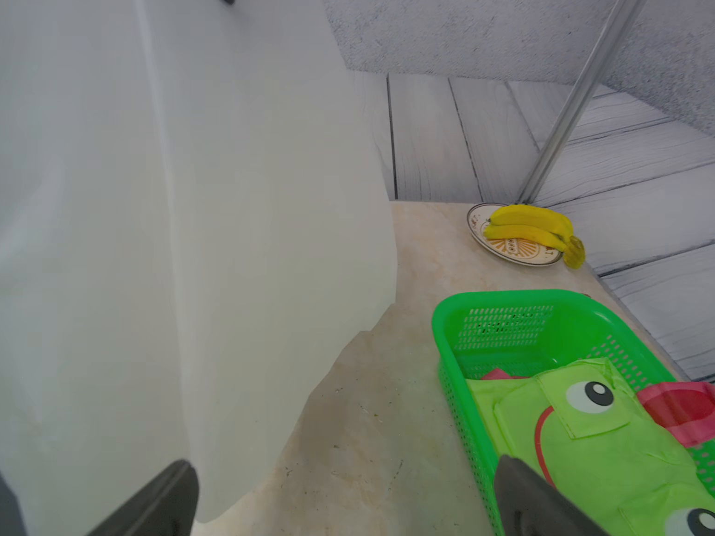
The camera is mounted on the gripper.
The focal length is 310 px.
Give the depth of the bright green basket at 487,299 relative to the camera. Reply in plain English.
The distance between the lens and the bright green basket at 487,299 is 40.6 centimetres.
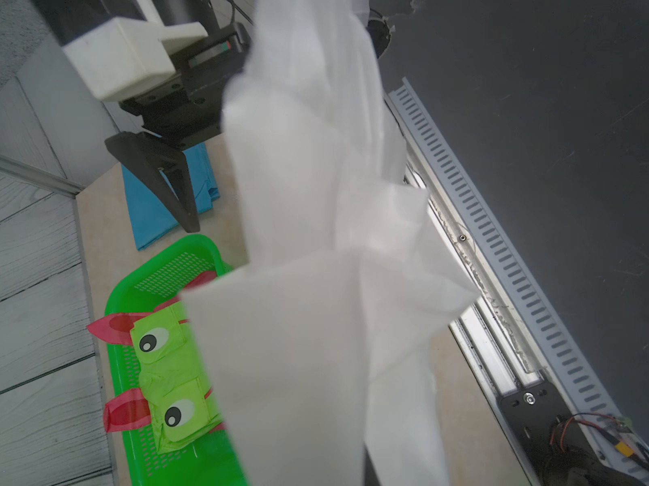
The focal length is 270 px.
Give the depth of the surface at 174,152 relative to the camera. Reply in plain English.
The distance between the lens and the surface at 174,152 is 24.3 centimetres.
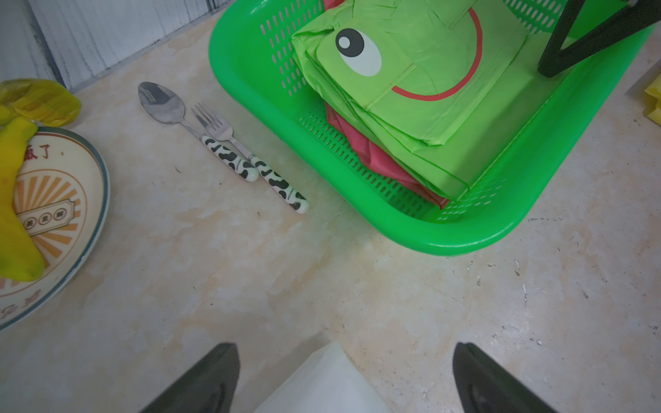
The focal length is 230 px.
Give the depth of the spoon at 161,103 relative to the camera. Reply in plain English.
The distance between the lens and the spoon at 161,103 is 26.2 centimetres.
